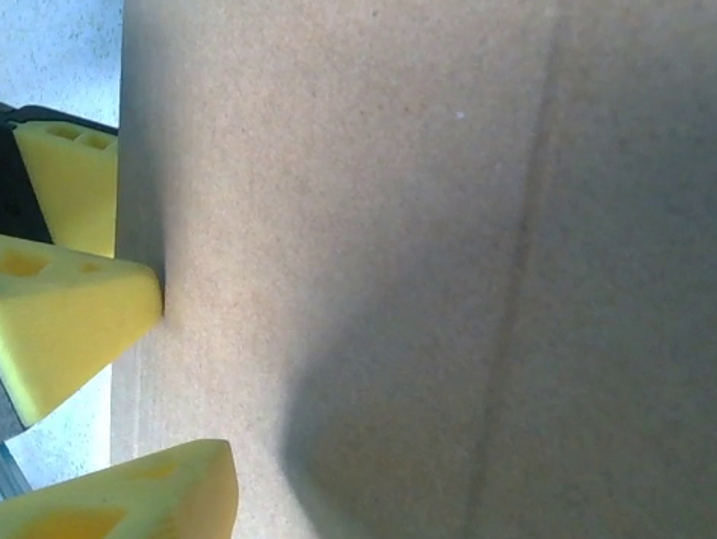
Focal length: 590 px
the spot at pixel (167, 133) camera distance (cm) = 14.3
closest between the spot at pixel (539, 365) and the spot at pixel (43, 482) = spot at pixel (539, 365)
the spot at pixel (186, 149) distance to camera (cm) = 13.5
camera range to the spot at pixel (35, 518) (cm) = 7.3
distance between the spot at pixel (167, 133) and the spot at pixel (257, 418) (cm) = 7.1
